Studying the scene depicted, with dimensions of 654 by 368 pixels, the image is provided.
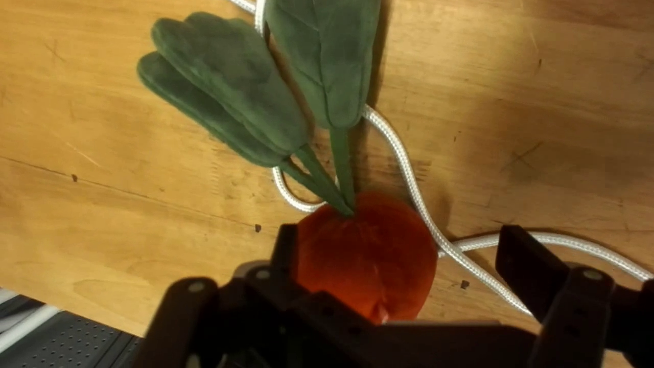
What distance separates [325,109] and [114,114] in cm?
16.7

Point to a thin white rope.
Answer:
(405, 158)

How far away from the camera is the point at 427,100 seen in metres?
0.197

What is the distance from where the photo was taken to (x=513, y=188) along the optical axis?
202mm

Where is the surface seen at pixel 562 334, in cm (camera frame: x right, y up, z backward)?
(5.1, -3.3, -8.2)

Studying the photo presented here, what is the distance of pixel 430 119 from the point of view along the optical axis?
0.656 ft

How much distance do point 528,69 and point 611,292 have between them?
0.369ft

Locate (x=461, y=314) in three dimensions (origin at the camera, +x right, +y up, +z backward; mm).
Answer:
(85, -82, -240)

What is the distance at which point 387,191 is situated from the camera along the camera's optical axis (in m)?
0.222

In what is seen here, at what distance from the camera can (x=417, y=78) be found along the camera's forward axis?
194 mm

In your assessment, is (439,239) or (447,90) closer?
(447,90)

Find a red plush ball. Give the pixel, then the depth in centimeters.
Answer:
(368, 255), 16.4 centimeters

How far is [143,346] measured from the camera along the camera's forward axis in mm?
86

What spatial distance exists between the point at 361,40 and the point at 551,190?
126 mm

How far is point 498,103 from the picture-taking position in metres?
0.188

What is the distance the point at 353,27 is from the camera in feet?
0.531

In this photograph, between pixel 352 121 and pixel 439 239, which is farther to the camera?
pixel 439 239

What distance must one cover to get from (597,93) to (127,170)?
291 mm

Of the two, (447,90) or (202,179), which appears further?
(202,179)
